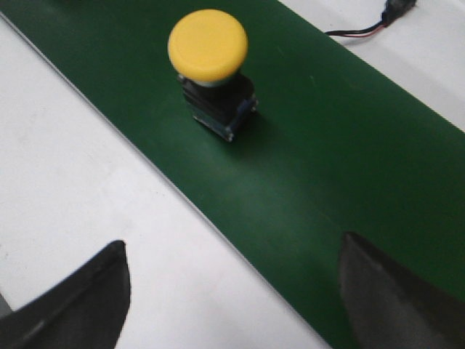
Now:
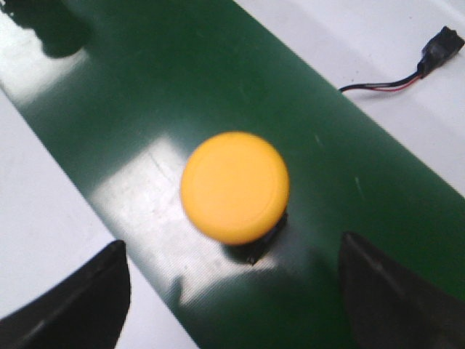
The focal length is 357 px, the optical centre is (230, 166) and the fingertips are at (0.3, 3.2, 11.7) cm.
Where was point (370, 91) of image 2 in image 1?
[343, 37]
